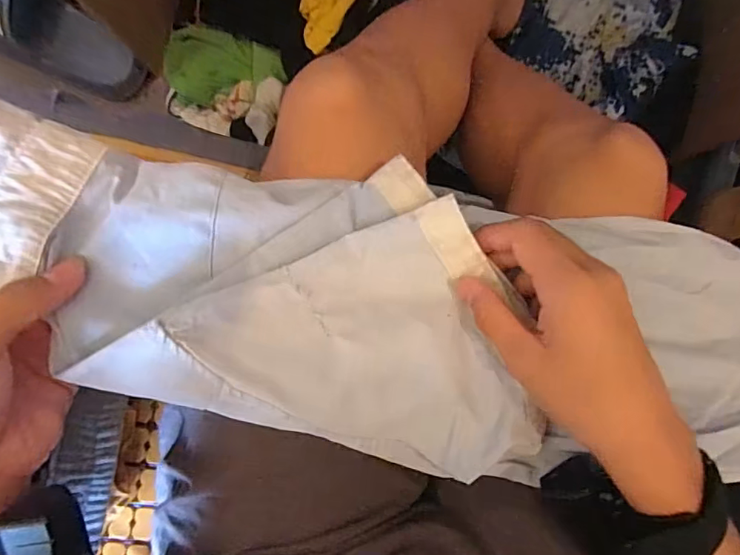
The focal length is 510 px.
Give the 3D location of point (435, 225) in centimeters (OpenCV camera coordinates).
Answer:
(3.9, -2.8, 29.4)

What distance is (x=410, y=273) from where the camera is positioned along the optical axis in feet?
0.99

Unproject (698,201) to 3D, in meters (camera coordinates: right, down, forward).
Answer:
(0.531, -0.120, 0.777)

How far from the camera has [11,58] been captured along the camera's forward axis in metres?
0.90

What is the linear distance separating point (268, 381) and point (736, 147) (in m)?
0.79

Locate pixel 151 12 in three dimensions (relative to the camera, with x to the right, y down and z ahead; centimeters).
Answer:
(-32.9, -40.2, 87.6)

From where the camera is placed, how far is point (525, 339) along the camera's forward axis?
0.27 metres

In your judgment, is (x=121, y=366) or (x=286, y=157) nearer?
(x=121, y=366)

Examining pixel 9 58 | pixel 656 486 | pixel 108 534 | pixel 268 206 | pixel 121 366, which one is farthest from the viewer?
pixel 9 58

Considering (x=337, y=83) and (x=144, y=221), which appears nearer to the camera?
(x=144, y=221)

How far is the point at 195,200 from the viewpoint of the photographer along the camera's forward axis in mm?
299

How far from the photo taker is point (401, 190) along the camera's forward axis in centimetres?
31.0

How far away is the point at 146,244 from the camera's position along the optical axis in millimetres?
298

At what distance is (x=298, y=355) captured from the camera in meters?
0.28

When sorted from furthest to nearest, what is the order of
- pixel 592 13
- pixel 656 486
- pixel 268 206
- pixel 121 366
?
pixel 592 13
pixel 268 206
pixel 121 366
pixel 656 486

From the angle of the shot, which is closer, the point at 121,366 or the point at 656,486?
the point at 656,486

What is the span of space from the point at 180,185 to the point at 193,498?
0.645ft

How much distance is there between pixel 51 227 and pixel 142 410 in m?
0.19

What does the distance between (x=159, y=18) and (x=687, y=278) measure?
872 mm

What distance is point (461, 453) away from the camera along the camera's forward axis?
0.28 metres

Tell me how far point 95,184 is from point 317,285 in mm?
131

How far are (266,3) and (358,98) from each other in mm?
564

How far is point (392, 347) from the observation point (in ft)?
0.95
